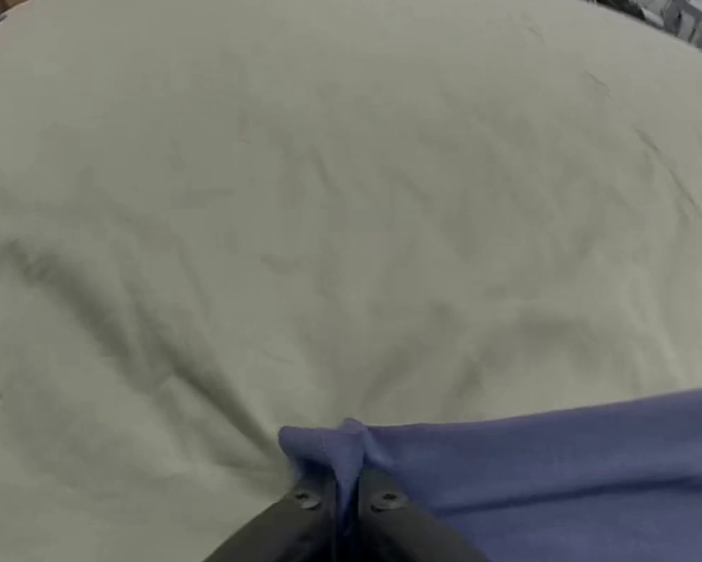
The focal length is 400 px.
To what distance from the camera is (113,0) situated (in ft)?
1.30

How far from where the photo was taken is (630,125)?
24.3 centimetres

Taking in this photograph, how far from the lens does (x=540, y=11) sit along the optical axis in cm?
45.0

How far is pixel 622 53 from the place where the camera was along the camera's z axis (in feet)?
1.26

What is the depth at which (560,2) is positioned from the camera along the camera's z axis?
56.3 centimetres
